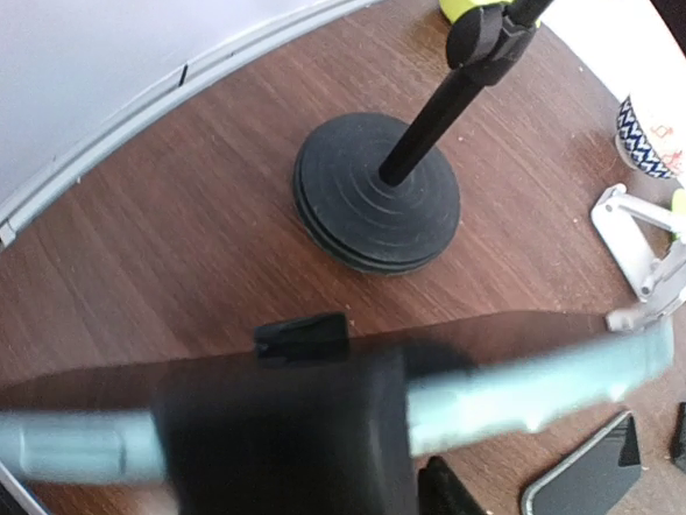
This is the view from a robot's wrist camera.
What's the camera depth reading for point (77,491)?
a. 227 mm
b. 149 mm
b. 149 mm
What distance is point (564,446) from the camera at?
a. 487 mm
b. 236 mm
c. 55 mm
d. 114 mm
b. 236 mm
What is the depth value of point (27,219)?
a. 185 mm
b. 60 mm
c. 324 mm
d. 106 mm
a. 185 mm
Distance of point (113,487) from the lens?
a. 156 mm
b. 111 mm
a. 156 mm
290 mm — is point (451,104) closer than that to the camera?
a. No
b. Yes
b. Yes
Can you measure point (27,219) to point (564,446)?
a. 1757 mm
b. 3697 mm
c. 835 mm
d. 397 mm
d. 397 mm
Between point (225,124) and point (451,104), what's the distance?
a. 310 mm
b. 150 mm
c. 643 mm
b. 150 mm
